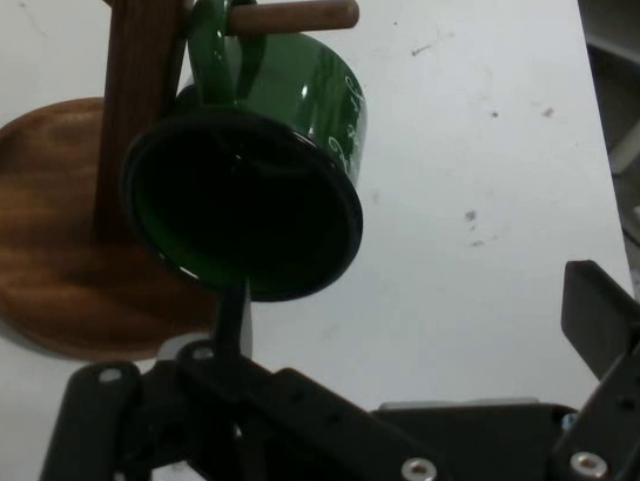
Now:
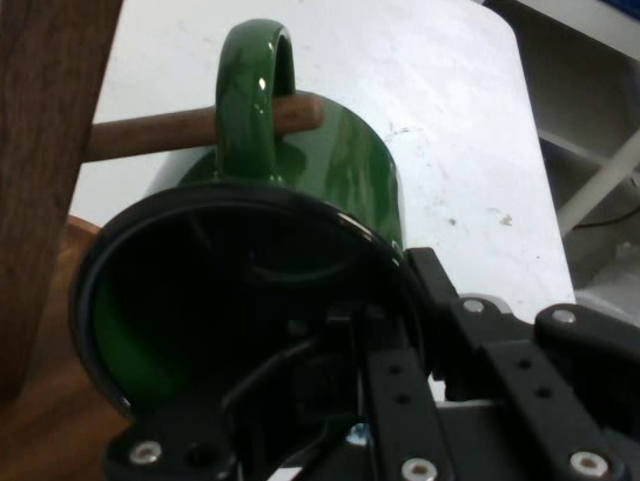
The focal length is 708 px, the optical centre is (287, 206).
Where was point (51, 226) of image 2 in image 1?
[155, 84]
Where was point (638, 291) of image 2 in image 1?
out of view
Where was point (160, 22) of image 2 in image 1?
out of view
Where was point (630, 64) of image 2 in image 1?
out of view
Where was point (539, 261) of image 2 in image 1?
[578, 148]
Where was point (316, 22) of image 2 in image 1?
out of view
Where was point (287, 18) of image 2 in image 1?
out of view
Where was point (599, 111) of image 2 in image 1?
out of view
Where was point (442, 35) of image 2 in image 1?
out of view
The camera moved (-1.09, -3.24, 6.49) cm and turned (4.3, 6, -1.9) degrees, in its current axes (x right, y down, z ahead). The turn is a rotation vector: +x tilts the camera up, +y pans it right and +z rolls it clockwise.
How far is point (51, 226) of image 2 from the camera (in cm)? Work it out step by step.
Match in image 1: (155, 84)
Lens distortion: small
Corrected for the turn = (155, 84) rotated by (-4.3, -6, 1.9) degrees = (82, 130)
Parallax in y = 130 - 226 = -96 px
Pixels from centre = 130 - 206 = -76 px
Depth = (focal length * move down - pixels from centre * move ahead) / parallax = (708 * (-3.24) - (-76) * 6.49) / (-96) = (-2293.92 - (-493.24)) / (-96) = -1800.68 / (-96) = 18.8 cm
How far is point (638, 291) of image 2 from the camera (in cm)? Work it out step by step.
Match in image 1: out of view, so can't triangulate
Estimated depth ≈ 135.9 cm
